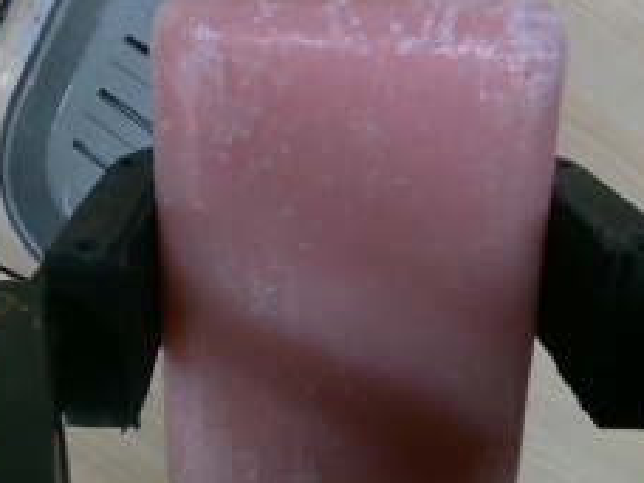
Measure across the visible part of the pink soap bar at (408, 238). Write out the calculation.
Real size ~ 4.8 cm
Edge pixels: (162, 238), (543, 238)
Size in the image = 543 - 162 = 381 px
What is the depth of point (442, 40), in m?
0.069
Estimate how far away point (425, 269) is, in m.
0.075
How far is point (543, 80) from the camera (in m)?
0.069
